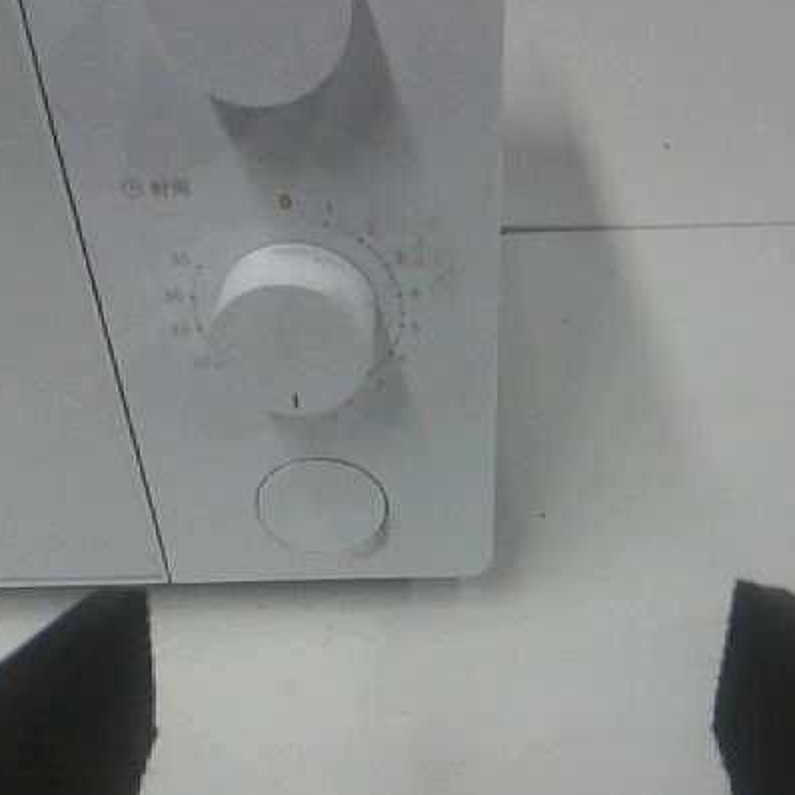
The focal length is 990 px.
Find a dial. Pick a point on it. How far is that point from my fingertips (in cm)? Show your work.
Where the fingertips would meet: at (434, 658), depth ≈ 12.0 cm
Dial: at (254, 30), depth ≈ 18.4 cm
Ahead = object depth - fingertip depth = 18.4 - 12.0 = 6.4 cm
Right of the fingertips ≈ -3.3 cm
Down from the fingertips ≈ -9.9 cm
Straight-line distance = sqrt(ahead^2 + right^2 + down^2) = sqrt(6.4^2 + (-3.3)^2 + (-9.9)^2) = 12.2 cm
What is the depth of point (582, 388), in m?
0.397
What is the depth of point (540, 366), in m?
0.409
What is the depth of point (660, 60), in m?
0.709
